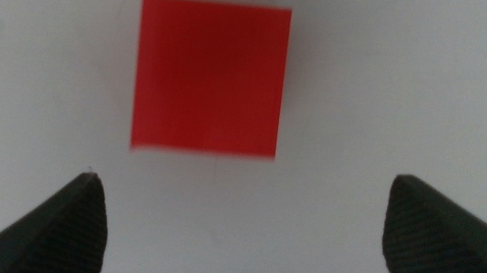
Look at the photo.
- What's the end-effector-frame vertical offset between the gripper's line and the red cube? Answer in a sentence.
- Measured in the wrist cam image, the red cube's vertical distance from the end effector's aim line is 0.022 metres up.
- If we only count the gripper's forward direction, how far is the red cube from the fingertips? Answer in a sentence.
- The along-axis distance from the fingertips to the red cube works out to 0.045 metres.
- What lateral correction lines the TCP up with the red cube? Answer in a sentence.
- The arm's lateral step to align the jaws with the red cube is 0.010 metres left.
